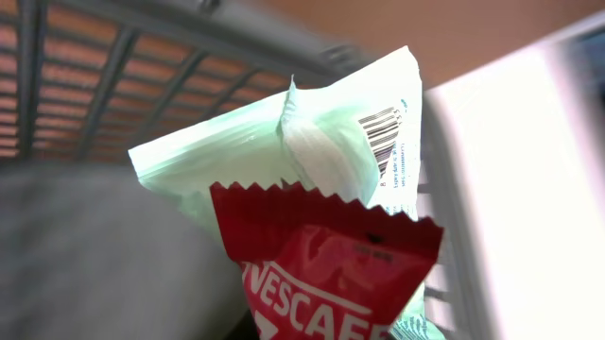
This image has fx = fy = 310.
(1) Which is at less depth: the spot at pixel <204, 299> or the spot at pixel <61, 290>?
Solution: the spot at pixel <61, 290>
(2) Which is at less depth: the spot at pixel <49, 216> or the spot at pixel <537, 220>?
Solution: the spot at pixel <49, 216>
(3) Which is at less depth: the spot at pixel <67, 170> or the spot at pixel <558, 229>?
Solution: the spot at pixel <67, 170>
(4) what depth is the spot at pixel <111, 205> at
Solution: about 30.8 centimetres
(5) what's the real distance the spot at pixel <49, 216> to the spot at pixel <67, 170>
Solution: about 4.5 centimetres
